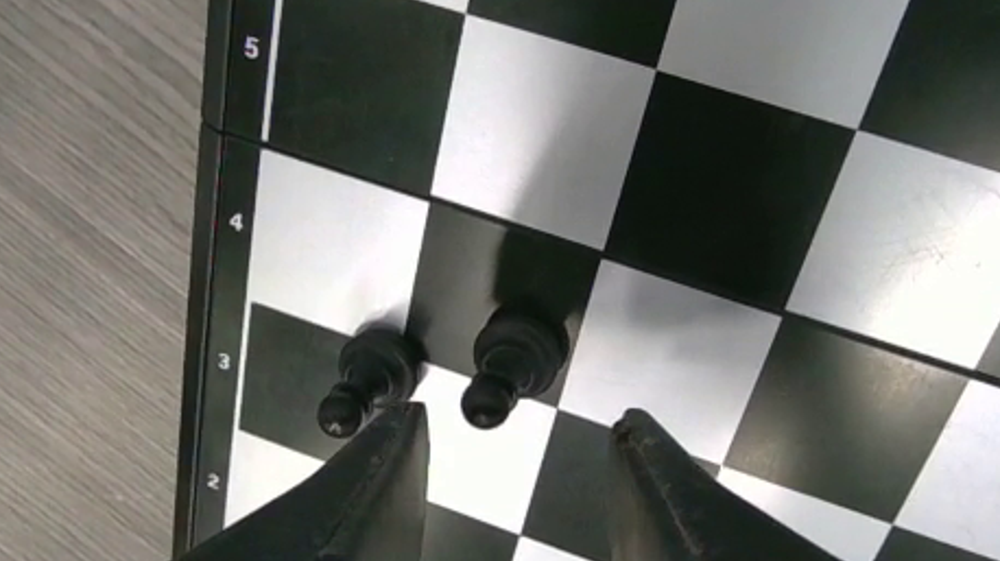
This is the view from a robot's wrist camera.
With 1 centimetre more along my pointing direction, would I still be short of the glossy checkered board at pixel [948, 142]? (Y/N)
Y

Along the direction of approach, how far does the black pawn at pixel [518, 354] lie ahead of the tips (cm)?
About 1.6 centimetres

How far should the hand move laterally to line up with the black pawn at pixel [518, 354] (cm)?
Right: 0.1 centimetres

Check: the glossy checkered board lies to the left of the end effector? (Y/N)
N

